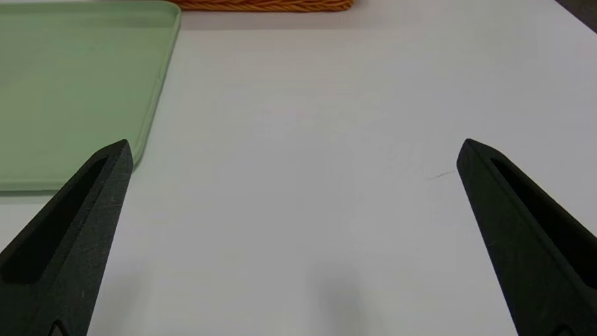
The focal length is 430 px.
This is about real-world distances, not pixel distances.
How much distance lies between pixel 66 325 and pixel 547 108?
354 mm

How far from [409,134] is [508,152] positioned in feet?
0.207

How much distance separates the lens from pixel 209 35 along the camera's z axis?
1.319ft

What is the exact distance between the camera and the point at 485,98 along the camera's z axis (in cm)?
34.3

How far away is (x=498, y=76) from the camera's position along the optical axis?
0.368 m

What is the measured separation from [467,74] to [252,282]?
0.262 m

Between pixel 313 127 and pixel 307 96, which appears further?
pixel 307 96

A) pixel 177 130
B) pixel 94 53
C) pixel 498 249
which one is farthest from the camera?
pixel 94 53

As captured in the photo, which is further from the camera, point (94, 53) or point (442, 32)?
point (442, 32)

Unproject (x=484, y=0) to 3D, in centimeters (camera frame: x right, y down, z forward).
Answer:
(20.1, -18.2, 48.9)

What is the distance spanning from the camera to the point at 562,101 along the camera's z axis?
1.132 feet

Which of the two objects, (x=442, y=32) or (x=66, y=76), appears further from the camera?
(x=442, y=32)

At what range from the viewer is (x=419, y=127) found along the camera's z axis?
1.018 ft

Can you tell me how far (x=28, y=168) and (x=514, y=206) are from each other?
270mm

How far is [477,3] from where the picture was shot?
482 mm

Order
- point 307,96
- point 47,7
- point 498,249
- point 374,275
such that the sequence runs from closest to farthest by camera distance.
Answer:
1. point 498,249
2. point 374,275
3. point 307,96
4. point 47,7

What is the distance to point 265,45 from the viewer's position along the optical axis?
39.2 centimetres

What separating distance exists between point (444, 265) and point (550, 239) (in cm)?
14.7

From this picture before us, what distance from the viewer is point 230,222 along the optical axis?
237 millimetres

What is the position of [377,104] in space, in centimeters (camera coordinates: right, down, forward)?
(5.8, -4.7, 32.9)

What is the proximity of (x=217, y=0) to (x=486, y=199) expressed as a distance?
1.284ft

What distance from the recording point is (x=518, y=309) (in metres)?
0.091

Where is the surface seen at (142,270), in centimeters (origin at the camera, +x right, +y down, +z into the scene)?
(-7.9, 5.2, 21.0)
